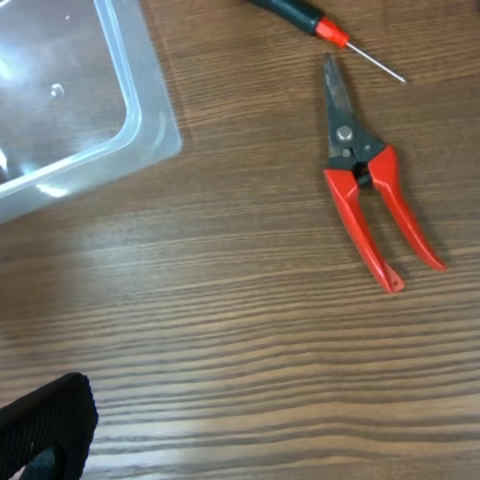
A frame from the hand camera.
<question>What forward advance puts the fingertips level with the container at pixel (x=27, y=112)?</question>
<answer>Approx. 27.7 cm</answer>
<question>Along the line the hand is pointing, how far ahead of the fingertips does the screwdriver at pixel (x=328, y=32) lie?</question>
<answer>Approx. 26.2 cm</answer>
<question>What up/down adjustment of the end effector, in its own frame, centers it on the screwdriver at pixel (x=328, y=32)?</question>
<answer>7.7 cm up</answer>
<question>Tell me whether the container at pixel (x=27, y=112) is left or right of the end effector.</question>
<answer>Left</answer>
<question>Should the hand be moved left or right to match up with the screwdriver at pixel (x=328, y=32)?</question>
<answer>Right</answer>
